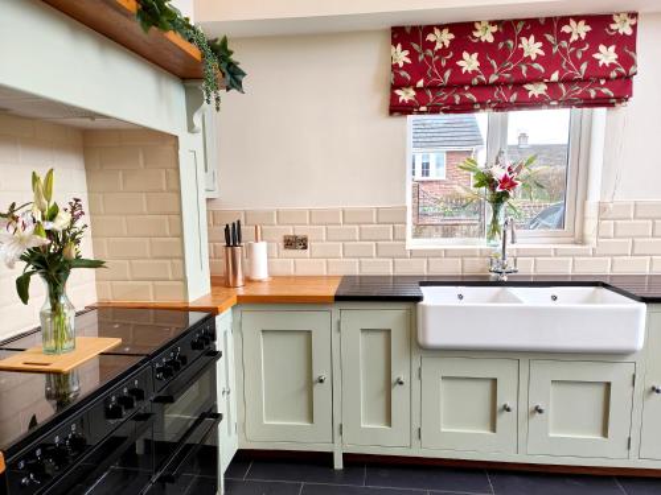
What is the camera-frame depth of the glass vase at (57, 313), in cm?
125.1
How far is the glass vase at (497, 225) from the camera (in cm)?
242.3
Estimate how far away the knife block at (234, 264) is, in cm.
225.0
